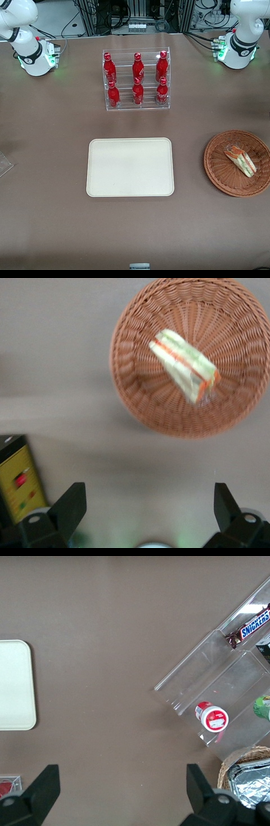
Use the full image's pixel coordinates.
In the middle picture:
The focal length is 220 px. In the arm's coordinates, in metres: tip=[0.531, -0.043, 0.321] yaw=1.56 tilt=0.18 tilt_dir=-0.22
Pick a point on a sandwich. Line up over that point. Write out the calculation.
Sandwich: pixel (184, 365)
Going straight down, the gripper lands at: (166, 392)
Offset right in the image ≈ 0.032 m
Offset up in the image ≈ 0.064 m
Image right, in the arm's axes = (cos(yaw), sin(yaw)) = (cos(1.56), sin(1.56)) = (0.011, 1.000)
Image up, in the arm's axes = (-sin(yaw), cos(yaw)) = (-1.000, 0.011)
Move = offset right × image right + offset up × image up = 0.032 × (0.011, 1.000) + 0.064 × (-1.000, 0.011) = (-0.064, 0.033) m
New position = tip + move = (0.531, -0.043) + (-0.064, 0.033) = (0.467, -0.010) m
Length of the move = √((-0.064)² + 0.033²) = 0.072 m
Lined up already (within 0.02 m)? 0.072 ≥ 0.02, so no
